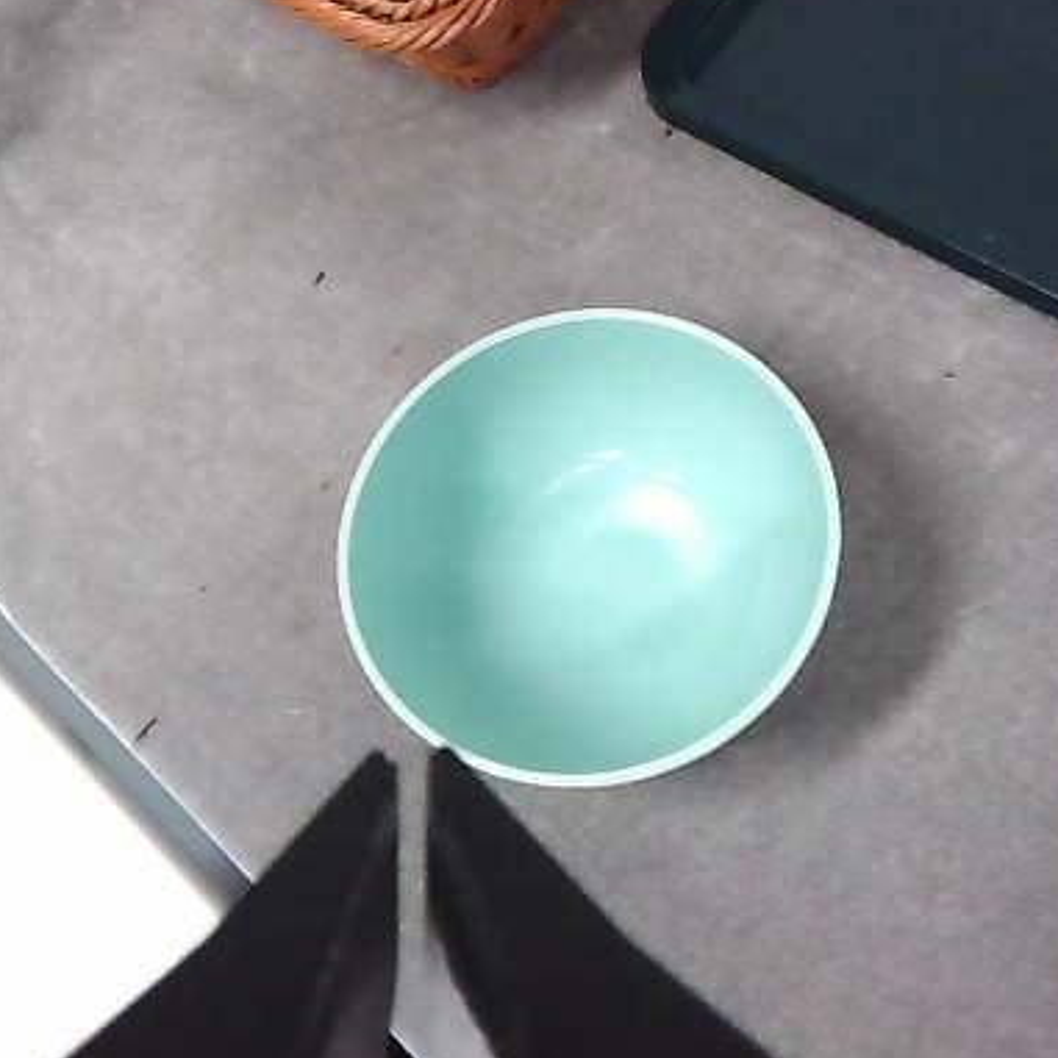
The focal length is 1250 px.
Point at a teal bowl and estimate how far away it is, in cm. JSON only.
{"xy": [587, 542], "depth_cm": 35.3}
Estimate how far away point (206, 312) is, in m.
0.43
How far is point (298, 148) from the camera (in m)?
0.45
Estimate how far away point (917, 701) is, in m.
0.31
